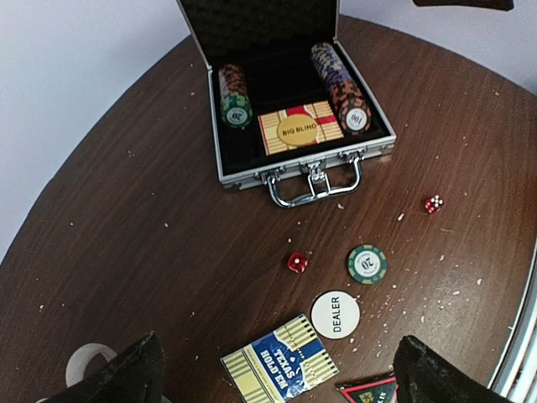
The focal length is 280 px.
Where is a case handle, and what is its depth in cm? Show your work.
Position in the image: (317, 178)
Opposite edges: (311, 166), (318, 200)
Size in the image = sqrt((318 - 311)^2 + (200 - 166)^2) = 35 px
True size: about 3.7 cm
Depth = focal length * true size / size in the image = 280 * 3.7 / 35 = 29.6 cm
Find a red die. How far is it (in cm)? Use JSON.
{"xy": [297, 264], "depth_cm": 28.1}
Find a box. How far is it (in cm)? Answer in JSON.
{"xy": [265, 37], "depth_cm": 36.6}
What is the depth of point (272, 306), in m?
0.272
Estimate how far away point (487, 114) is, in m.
0.328
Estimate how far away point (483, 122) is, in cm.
32.4
